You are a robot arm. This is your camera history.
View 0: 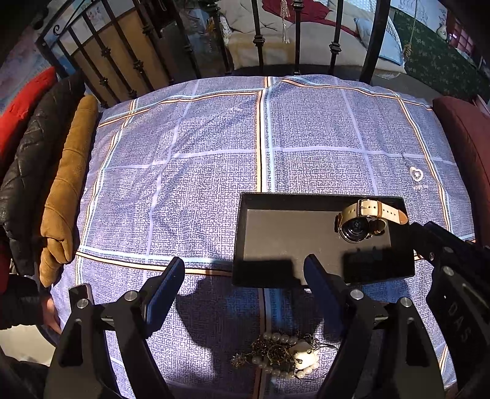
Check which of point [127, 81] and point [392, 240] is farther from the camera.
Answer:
Point [127, 81] is more distant.
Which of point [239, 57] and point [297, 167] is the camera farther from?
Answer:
That's point [239, 57].
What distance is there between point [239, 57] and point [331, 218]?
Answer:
Best guess: 1.020m.
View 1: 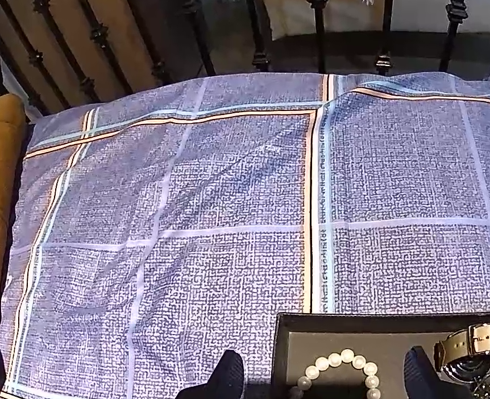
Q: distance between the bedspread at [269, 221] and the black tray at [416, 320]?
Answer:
Close to 0.151m.
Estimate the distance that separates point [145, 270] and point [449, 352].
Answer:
About 0.255m.
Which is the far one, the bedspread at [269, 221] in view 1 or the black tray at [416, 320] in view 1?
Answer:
the bedspread
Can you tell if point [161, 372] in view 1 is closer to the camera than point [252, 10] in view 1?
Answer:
Yes
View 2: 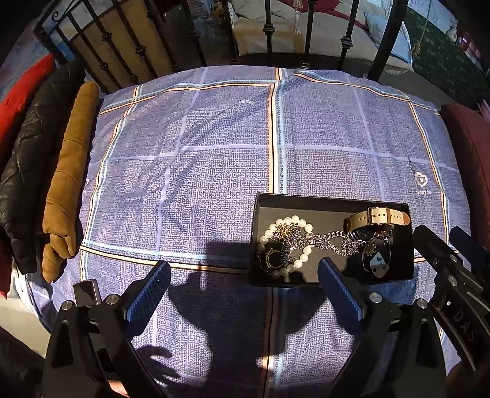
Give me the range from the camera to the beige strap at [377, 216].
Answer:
About 0.161m.
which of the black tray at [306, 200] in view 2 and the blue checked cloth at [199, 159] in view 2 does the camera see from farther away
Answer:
I'd go with the blue checked cloth.
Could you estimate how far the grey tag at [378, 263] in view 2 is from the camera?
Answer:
0.191m, roughly.
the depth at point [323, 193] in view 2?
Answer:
Looks like 0.233m.
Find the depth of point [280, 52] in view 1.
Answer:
Point [280, 52] in view 1 sits about 1.044m away.
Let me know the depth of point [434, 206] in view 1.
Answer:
Roughly 0.273m from the viewpoint.
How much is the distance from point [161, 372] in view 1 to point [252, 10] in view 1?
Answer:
Straight line: 0.566m.
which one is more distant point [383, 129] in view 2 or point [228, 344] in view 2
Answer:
Point [383, 129] in view 2, it's more distant.
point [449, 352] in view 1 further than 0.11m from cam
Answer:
Yes
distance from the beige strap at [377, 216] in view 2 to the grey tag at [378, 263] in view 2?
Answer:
I get 0.079m.
